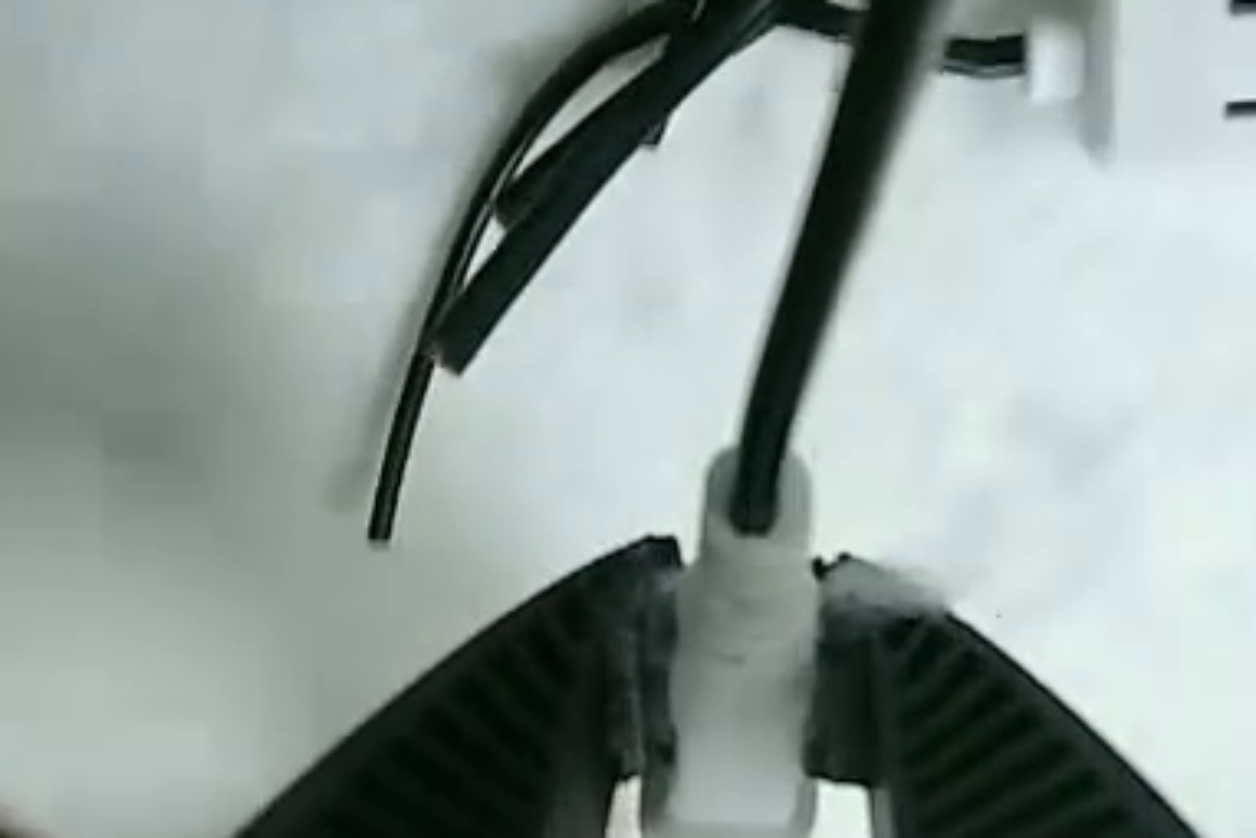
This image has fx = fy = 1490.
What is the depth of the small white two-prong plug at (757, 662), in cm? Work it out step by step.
Real span ≈ 1.2 cm
Edge pixels: (671, 654), (815, 668)
Span in the image = √((815 − 671)² + (668 − 654)²) = 145 px
Depth = focal length × real span / span in the image = 1490 × 1.2 / 145 = 12.3 cm
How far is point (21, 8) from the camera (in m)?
0.190
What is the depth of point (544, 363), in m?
0.211
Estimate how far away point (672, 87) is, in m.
0.185
